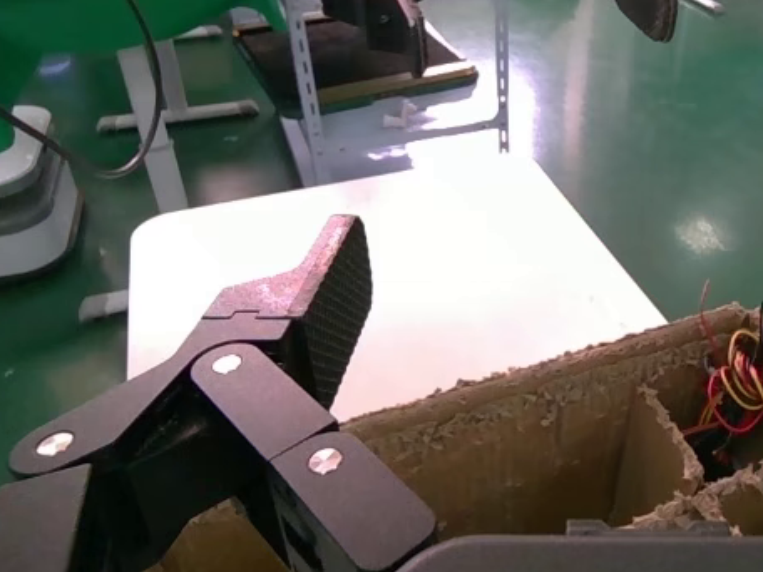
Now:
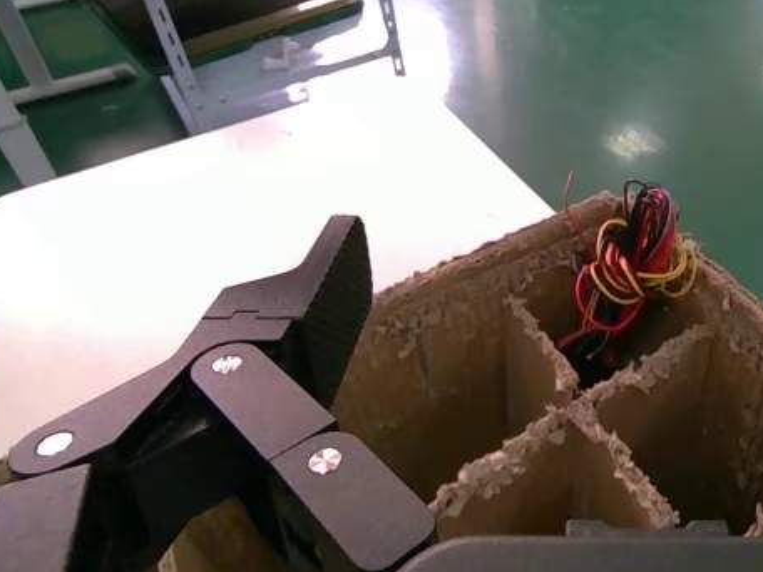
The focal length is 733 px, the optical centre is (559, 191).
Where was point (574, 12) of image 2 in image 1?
[668, 104]
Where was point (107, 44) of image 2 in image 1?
[236, 78]
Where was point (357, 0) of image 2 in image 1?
[473, 72]
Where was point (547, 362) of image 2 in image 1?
[676, 451]
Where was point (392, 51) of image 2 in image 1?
[500, 123]
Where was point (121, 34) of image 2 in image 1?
[260, 75]
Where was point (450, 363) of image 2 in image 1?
[580, 437]
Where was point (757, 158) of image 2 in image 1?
out of view
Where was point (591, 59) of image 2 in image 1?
[680, 152]
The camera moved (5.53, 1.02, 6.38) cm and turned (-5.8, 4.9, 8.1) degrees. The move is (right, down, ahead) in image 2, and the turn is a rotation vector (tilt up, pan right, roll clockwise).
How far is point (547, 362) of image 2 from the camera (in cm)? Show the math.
Same point in image 1: (676, 451)
Lens distortion: small
Corrected for the turn = (676, 451) rotated by (5.8, -4.9, -8.1) degrees = (639, 354)
Shift in x = 639 - 547 = 92 px
Pixels from centre = 639 - 559 = 80 px
Depth = (focal length × move right - pixels from centre × move ahead) / shift = (733 × 5.53 - 80 × 6.38) / 92 = (4053.49 - 510.4) / 92 = 3543.09 / 92 = 38.5 cm
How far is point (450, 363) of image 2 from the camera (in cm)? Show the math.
Same point in image 1: (580, 437)
Lens distortion: small
Corrected for the turn = (580, 437) rotated by (5.8, -4.9, -8.1) degrees = (546, 356)
Shift in x = 546 - 450 = 96 px
Pixels from centre = 546 - 559 = -13 px
Depth = (focal length × move right - pixels from centre × move ahead) / shift = (733 × 5.53 - (-13) × 6.38) / 96 = (4053.49 - (-82.94)) / 96 = 4136.43 / 96 = 43.1 cm
